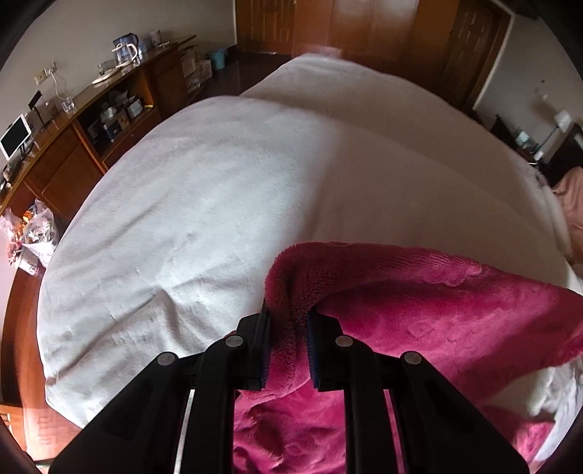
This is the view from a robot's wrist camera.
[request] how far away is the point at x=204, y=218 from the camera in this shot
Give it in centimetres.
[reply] 31.5 cm
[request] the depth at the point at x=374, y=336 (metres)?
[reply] 0.138 m
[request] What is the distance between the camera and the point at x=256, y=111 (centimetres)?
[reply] 39.7 cm
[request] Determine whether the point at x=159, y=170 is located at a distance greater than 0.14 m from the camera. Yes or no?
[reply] yes
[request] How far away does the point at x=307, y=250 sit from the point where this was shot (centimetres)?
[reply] 12.4 cm
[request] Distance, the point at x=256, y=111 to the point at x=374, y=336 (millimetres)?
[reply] 430 mm
